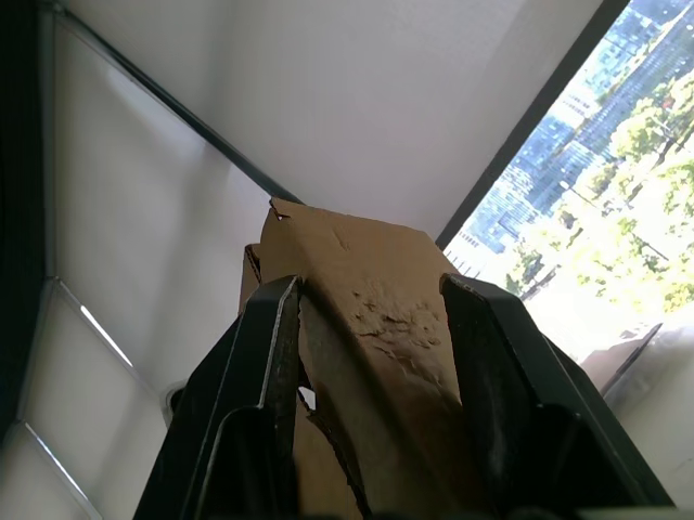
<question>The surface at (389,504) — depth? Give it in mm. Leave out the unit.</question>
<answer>76</answer>
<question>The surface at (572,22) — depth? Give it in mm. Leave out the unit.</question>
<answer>486</answer>
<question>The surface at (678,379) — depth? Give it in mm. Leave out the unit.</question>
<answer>349</answer>
